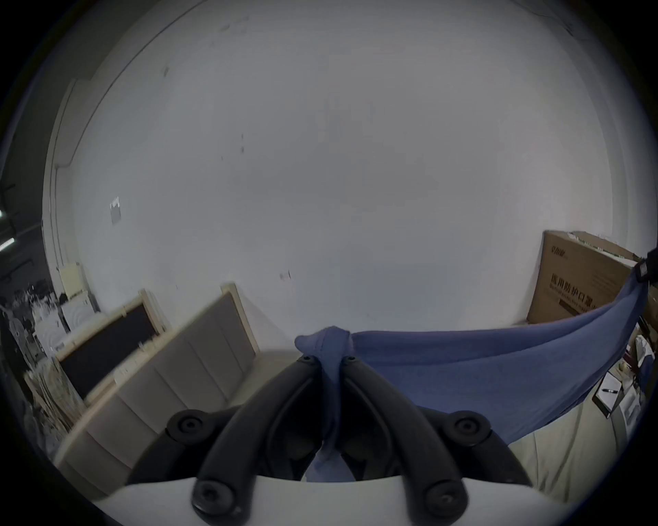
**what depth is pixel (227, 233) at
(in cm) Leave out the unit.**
75.9

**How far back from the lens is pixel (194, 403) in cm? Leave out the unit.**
43.4

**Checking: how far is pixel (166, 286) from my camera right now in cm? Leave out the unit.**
92.6

